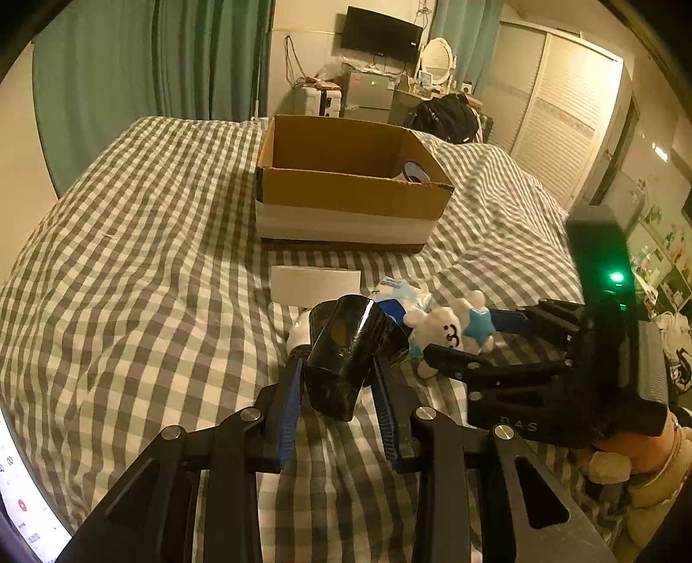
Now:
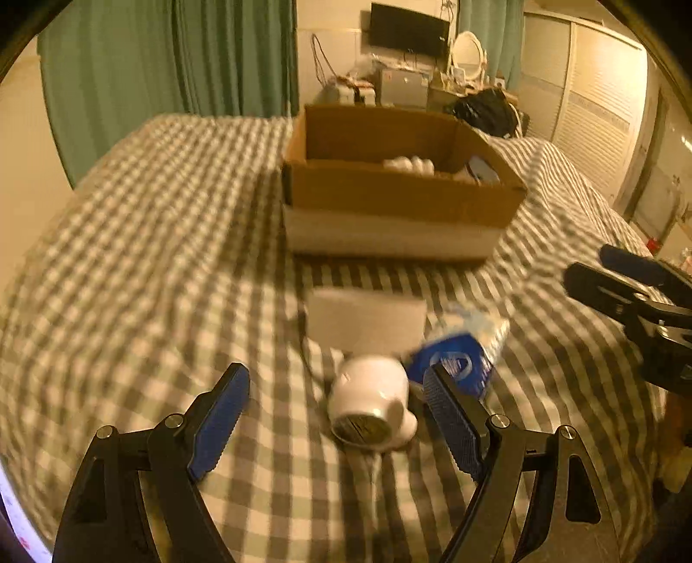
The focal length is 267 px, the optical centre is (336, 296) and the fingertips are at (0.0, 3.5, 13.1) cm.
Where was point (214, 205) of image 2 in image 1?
[196, 198]
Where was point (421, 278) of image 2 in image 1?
[364, 260]
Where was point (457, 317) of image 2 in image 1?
[388, 287]
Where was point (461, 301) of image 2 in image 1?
[396, 278]
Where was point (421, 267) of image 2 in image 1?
[365, 251]
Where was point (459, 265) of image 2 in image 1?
[398, 250]
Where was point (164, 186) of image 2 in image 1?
[154, 181]
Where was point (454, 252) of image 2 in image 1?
[393, 239]
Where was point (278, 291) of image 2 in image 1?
[249, 272]
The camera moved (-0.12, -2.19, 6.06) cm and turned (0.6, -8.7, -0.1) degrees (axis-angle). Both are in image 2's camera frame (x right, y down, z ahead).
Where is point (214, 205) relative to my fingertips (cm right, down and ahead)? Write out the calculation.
Match in image 1: (196, 198)
Lens distortion: too large to triangulate
Depth: about 26.0 cm
Right of the camera: about -13.4 cm
Down from the camera: about -10.1 cm
From the fingertips = (right, down, depth) - fingertips = (-13.4, -10.1, 26.0) - (0.0, 3.5, 13.1) = (-13.4, -13.6, 12.9) cm
Would closing now pinch that exact spot? no
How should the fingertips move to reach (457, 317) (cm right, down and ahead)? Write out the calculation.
Match in image 1: (388, 287)
Lens distortion: too large to triangulate
Depth: about 17.1 cm
Right of the camera: about 8.4 cm
Down from the camera: about 1.5 cm
From the fingertips = (right, down, depth) - fingertips = (8.4, 1.5, 17.1) - (0.0, 3.5, 13.1) = (8.4, -2.0, 4.0) cm
Would closing now pinch that exact spot? no
